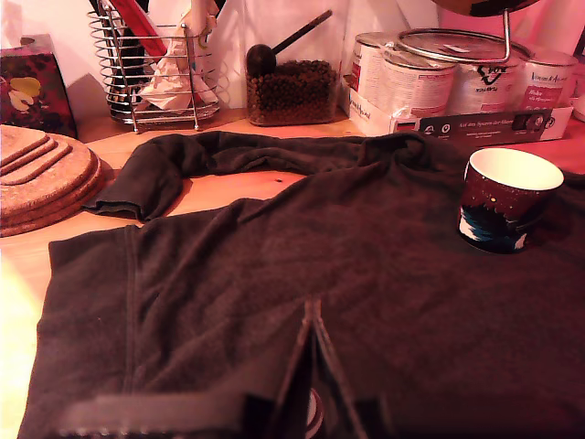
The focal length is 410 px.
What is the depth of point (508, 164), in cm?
42.4
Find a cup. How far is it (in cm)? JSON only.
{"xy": [494, 217], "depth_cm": 38.8}
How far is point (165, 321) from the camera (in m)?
0.310
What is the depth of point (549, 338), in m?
0.321
